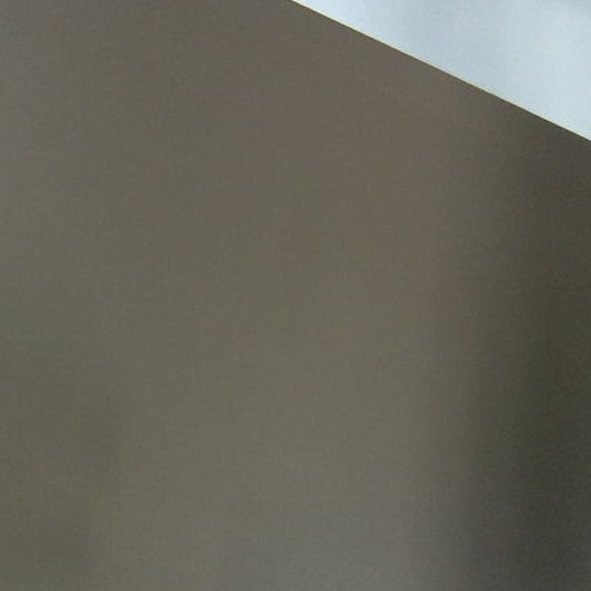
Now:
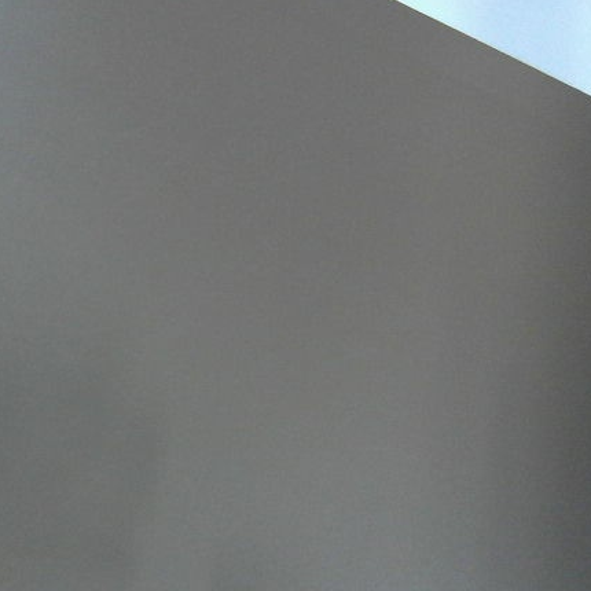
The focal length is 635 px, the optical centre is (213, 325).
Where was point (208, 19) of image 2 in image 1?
[127, 31]
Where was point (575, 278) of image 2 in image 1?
[494, 286]
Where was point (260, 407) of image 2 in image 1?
[171, 424]
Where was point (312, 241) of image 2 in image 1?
[229, 255]
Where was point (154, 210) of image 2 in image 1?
[66, 227]
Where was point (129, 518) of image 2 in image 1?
[33, 540]
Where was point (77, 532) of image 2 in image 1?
out of view
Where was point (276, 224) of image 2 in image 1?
[193, 239]
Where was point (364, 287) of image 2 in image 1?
[281, 300]
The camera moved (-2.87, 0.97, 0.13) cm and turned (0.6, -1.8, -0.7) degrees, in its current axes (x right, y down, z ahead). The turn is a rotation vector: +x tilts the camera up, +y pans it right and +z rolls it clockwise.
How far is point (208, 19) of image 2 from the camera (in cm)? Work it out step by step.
In image 1: (127, 31)
Lens distortion: small
Corrected for the turn = (127, 31) rotated by (-0.6, 1.8, 0.7) degrees = (151, 39)
Disparity in x = 151 − 208 = -57 px
Pixels from centre = 151 − 213 = -62 px
Depth = (focal length × move right − pixels from centre × move ahead) / disparity = (635 × (-2.87) − (-62) × 0.13) / (-57) = (-1822.45 − (-8.06)) / (-57) = -1814.39 / (-57) = 31.8 cm
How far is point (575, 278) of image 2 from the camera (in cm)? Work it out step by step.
In image 1: (494, 286)
Lens distortion: small
Corrected for the turn = (494, 286) rotated by (-0.6, 1.8, 0.7) degrees = (518, 296)
Disparity in x = 518 − 575 = -57 px
Pixels from centre = 518 − 213 = 305 px
Depth = (focal length × move right − pixels from centre × move ahead) / disparity = (635 × (-2.87) − 305 × 0.13) / (-57) = (-1822.45 − 39.65) / (-57) = -1862.1 / (-57) = 32.7 cm
